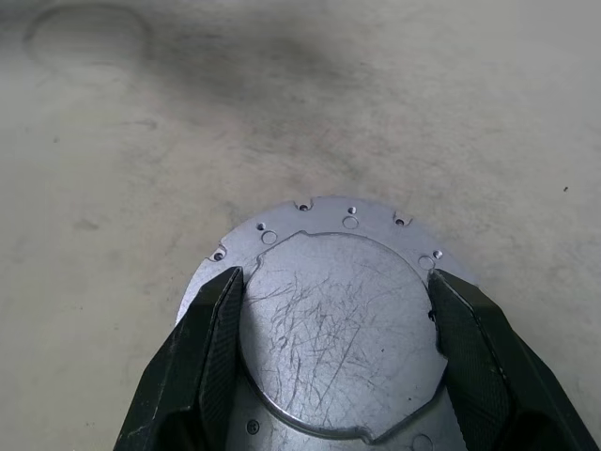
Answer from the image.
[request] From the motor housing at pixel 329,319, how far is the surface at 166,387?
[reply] about 4.4 centimeters
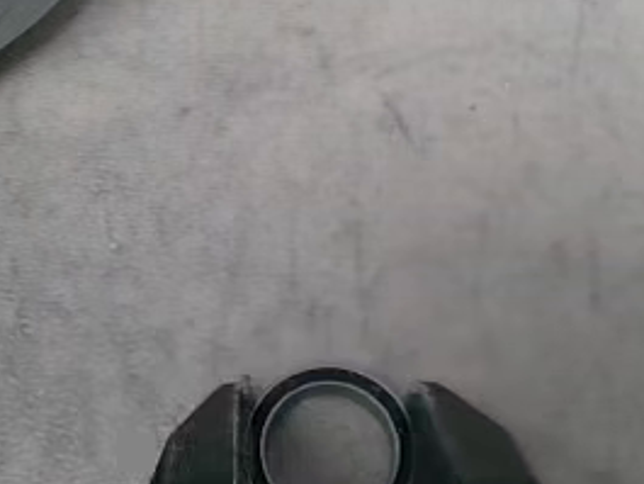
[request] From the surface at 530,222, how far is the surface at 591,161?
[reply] about 1.2 centimeters
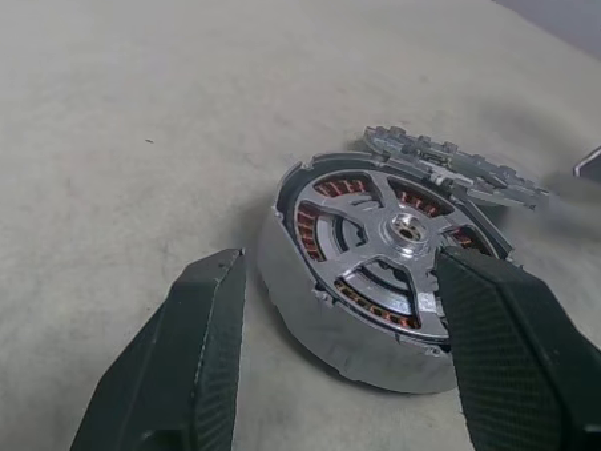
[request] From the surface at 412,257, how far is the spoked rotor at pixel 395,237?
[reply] about 0.9 centimeters
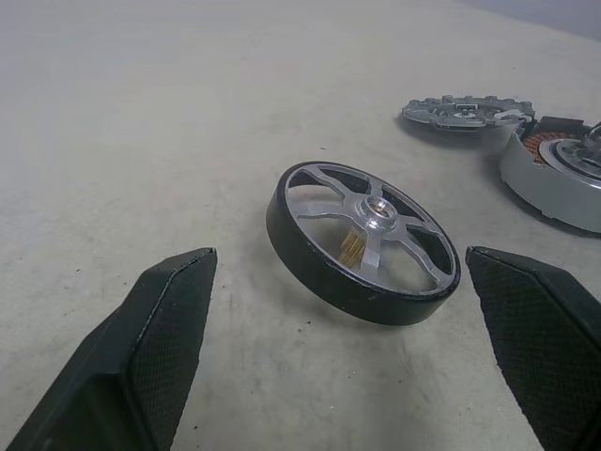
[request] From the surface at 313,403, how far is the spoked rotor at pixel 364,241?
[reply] about 5.6 centimeters
